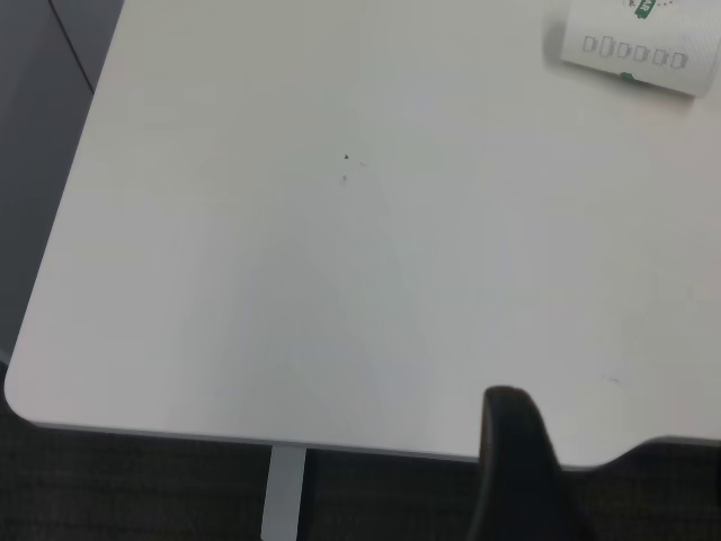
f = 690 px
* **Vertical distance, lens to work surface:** 474mm.
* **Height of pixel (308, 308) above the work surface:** 0mm.
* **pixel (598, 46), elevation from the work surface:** 31mm.
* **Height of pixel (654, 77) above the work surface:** 16mm.
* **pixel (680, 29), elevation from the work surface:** 68mm.
